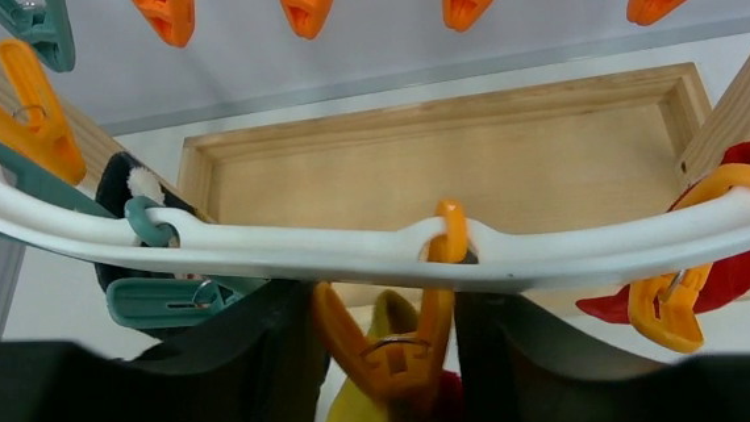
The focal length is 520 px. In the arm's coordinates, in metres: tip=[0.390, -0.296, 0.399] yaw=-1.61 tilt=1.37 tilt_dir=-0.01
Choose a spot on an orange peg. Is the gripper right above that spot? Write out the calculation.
Orange peg: at (395, 356)
Going straight down, the gripper lands at: (455, 400)
Gap right in the picture ≈ 0.005 m (as if seen from straight overhead; perspective puts the point's pixel left of the landing spot)
Gap up in the picture ≈ -0.032 m (as if seen from straight overhead; perspective puts the point's pixel above the landing spot)
Picture right, in the arm's axes = (cos(yaw), sin(yaw)) = (cos(-1.61), sin(-1.61)) = (-0.039, -0.999)
Picture up, in the arm's axes = (-sin(yaw), cos(yaw)) = (0.999, -0.039)
Move = gap right × picture right + gap up × picture up = 0.005 × (-0.039, -0.999) + (-0.032) × (0.999, -0.039) = (-0.032, -0.004) m
Target = tip + move = (0.390, -0.296) + (-0.032, -0.004) = (0.358, -0.300) m
Length of the move = √((-0.032)² + (-0.004)²) = 0.032 m
Lined up (within 0.02 m)? 0.032 ≥ 0.02, so no
